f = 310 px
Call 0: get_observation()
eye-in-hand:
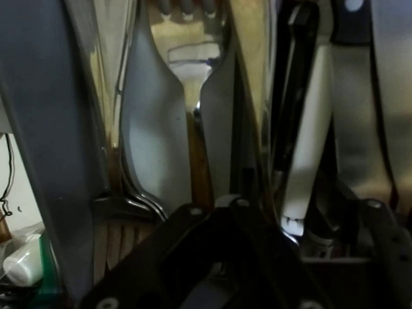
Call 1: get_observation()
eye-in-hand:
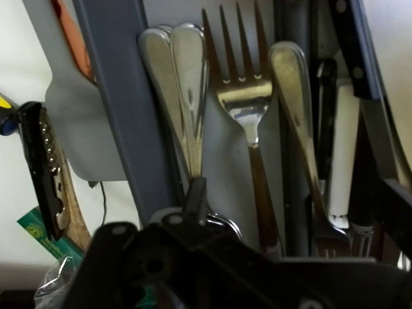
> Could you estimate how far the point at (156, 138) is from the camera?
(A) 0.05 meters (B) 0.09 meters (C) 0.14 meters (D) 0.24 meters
D
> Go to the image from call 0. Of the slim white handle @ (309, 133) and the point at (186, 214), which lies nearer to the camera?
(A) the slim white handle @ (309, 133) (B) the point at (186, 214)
B
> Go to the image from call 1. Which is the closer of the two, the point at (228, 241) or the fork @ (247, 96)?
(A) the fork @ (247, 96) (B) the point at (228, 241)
B
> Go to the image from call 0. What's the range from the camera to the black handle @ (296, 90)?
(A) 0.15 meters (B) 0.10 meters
A
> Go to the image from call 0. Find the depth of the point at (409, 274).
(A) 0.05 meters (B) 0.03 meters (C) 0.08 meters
C
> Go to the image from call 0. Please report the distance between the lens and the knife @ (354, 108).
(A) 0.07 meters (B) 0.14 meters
B
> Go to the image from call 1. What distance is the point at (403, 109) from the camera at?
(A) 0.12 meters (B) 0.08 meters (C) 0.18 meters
C
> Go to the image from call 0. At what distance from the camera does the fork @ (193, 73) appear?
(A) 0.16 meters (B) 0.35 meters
A
